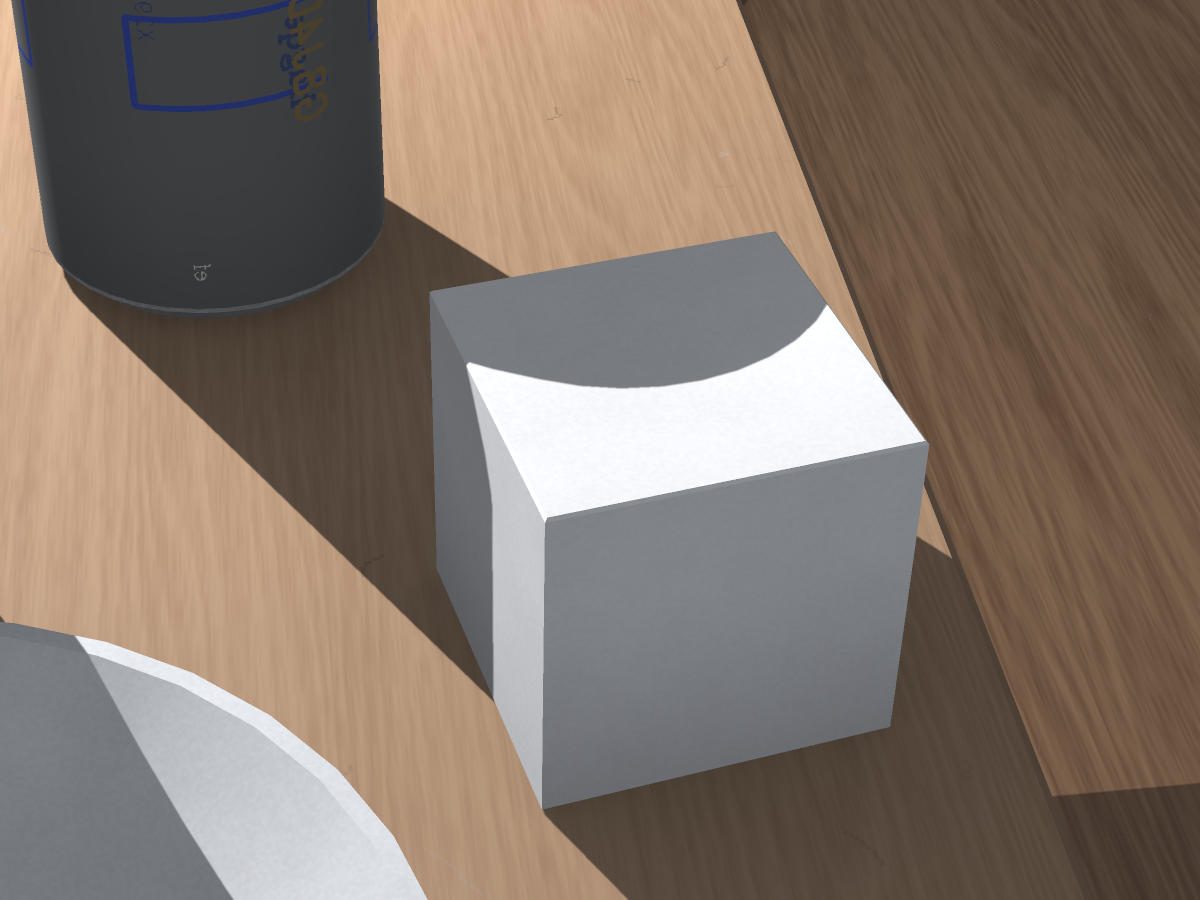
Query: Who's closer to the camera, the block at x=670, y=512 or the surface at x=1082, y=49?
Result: the block at x=670, y=512
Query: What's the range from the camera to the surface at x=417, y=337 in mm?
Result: 444 millimeters
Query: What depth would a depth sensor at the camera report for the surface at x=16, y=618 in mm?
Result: 381 millimeters
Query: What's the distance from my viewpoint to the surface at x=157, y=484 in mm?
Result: 408 millimeters
